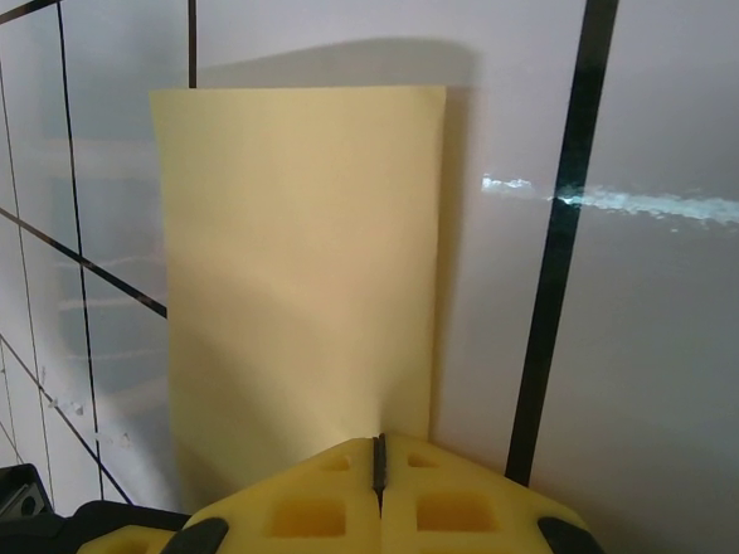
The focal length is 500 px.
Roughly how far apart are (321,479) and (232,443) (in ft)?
0.235

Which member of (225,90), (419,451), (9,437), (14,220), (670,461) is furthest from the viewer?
(9,437)

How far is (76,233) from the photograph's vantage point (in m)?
0.208

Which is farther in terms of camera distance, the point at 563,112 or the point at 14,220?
the point at 14,220

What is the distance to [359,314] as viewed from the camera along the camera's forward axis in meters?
0.093

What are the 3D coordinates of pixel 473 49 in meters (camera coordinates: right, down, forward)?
(0.015, -0.033, 0.072)

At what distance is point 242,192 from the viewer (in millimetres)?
112

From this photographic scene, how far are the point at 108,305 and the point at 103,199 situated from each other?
42 millimetres

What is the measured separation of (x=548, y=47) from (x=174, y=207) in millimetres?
106

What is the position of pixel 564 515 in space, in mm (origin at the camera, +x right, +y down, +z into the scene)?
(25, 31, 64)

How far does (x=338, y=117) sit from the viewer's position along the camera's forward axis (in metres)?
0.089

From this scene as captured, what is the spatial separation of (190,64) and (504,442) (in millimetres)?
114

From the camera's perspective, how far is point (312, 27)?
0.094m

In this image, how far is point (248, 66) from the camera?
0.358ft

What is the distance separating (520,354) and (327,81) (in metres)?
0.060

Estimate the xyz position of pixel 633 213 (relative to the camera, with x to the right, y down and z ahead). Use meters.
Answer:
(0.032, -0.008, 0.060)

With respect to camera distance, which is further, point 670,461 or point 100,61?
point 100,61

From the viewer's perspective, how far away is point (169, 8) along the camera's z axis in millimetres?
129

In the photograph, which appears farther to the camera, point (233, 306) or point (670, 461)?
point (233, 306)

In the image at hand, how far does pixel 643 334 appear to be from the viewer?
6.1 centimetres

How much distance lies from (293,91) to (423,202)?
37 mm

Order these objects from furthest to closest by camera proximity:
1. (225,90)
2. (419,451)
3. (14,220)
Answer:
(14,220), (225,90), (419,451)

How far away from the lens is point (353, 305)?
9.4 cm
